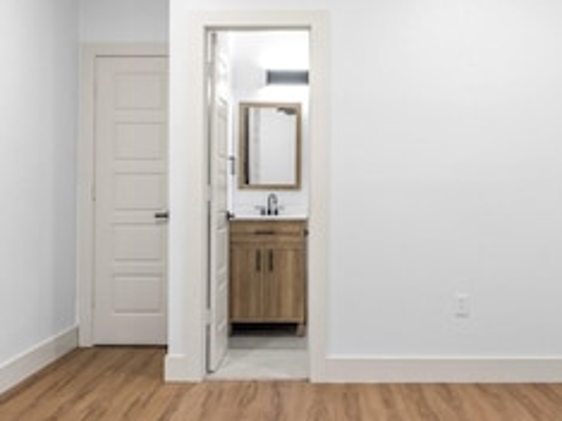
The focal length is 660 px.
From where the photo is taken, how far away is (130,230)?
16.3ft

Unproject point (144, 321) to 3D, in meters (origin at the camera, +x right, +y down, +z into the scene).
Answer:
(-0.91, 0.79, 4.92)

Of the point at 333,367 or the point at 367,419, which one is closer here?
the point at 367,419

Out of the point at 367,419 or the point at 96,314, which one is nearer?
the point at 367,419

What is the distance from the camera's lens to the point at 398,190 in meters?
3.74

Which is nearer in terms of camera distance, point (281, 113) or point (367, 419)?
point (367, 419)

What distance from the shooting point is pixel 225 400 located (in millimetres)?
3578

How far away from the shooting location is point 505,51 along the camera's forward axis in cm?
364

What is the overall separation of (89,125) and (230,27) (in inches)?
59.7

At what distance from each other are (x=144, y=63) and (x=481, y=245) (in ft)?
9.00

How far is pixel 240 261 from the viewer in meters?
5.43

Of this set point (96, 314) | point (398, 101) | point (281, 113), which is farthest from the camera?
point (281, 113)

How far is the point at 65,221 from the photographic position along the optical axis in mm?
4764

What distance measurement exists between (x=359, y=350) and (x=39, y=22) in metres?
2.79

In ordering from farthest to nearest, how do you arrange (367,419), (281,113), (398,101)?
(281,113) > (398,101) > (367,419)

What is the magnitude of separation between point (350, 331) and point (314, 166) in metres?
0.97

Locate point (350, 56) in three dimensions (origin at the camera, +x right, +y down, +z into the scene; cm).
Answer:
(42, -89, 378)

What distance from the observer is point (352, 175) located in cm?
377

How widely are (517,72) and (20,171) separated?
9.59 feet

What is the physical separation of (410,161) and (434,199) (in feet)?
0.86

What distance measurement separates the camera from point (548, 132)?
360 centimetres

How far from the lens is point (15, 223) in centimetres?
406

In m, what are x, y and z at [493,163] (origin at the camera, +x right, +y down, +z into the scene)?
(1.25, -0.27, 3.65)
